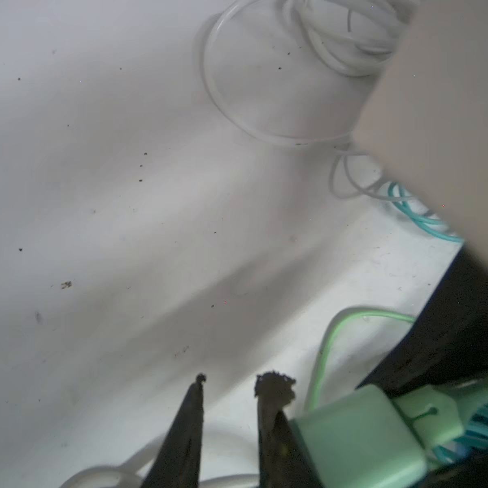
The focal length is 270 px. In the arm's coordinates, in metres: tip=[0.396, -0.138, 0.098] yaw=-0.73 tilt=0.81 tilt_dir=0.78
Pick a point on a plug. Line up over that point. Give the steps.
Plug: pixel (358, 440)
Where the gripper would land: (217, 372)
Offset right in the picture ≈ 0.041 m
Offset up in the picture ≈ -0.010 m
Picture right, in the arm's axes = (cos(yaw), sin(yaw)) = (cos(-0.73), sin(-0.73)) = (0.745, -0.667)
Picture up, in the arm's axes = (-sin(yaw), cos(yaw)) = (0.667, 0.745)
Move = offset right × picture right + offset up × picture up = 0.041 × (0.745, -0.667) + (-0.010) × (0.667, 0.745) = (0.024, -0.035) m
Target = tip + move = (0.396, -0.138) + (0.024, -0.035) = (0.420, -0.173) m
Length of the move = √(0.024² + (-0.035)²) = 0.042 m
Lined up before the move (within 0.02 m)? 0.042 ≥ 0.02, so no
